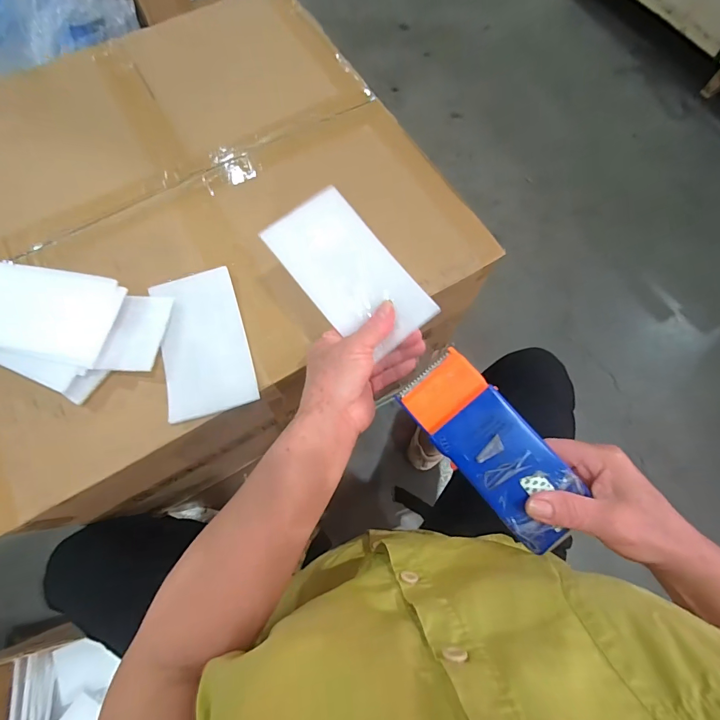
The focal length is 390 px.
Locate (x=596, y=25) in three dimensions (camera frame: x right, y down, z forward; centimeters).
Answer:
(86.0, -121.6, 141.6)

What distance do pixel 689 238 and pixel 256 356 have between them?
1730 mm

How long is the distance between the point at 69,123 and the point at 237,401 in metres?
0.417

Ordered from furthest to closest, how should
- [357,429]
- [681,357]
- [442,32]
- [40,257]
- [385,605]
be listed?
1. [442,32]
2. [681,357]
3. [40,257]
4. [357,429]
5. [385,605]

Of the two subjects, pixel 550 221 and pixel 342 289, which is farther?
pixel 550 221

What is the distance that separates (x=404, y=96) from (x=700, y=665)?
1534 millimetres

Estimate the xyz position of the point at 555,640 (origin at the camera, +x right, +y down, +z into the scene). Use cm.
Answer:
(9.6, 13.8, 19.1)

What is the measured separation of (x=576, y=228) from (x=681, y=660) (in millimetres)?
1078

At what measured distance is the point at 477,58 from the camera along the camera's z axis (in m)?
1.319

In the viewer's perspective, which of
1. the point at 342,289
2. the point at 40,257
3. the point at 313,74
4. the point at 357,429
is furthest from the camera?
the point at 313,74

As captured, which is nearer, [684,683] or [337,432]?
[684,683]

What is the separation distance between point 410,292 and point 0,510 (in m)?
0.388

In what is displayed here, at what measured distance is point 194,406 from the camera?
34.6 centimetres

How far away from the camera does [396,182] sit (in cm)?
44.9

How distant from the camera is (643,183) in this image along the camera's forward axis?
136.4 centimetres

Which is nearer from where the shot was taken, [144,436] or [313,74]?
[144,436]

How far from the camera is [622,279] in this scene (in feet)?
3.385

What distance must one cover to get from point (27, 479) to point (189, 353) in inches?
6.67

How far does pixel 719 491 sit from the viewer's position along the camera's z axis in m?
0.897

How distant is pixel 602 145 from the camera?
4.650 feet

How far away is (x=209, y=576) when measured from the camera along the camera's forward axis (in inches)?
9.71

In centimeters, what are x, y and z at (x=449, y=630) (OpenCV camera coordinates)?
(4.9, 14.7, 21.1)

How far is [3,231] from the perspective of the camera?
42.2 cm
